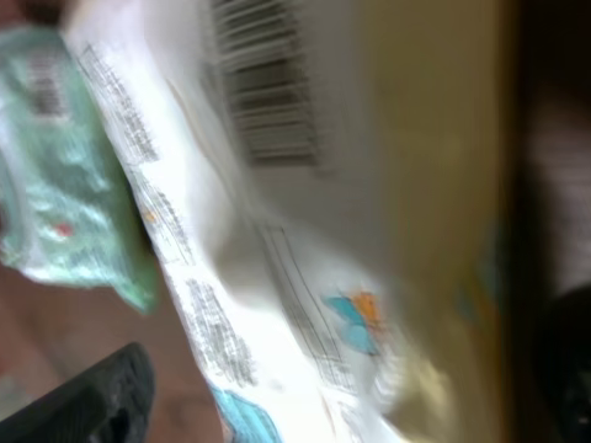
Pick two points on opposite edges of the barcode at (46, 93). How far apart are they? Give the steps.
True size ≈ 2.4 cm
Edges: (41, 51), (50, 117)
Apparent size = sqrt((50 - 41)^2 + (117 - 51)^2) = 67 px
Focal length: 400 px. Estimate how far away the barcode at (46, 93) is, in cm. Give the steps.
Distance from the camera = focal length * true size / apparent size = 400 * 2.4 / 67 = 14.3 cm
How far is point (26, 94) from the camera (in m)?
0.15
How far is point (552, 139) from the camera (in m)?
0.08
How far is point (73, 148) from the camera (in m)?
0.15
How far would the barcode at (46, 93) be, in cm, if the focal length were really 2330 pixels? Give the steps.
Distance from the camera = focal length * true size / apparent size = 2330 * 2.4 / 67 = 83.5 cm
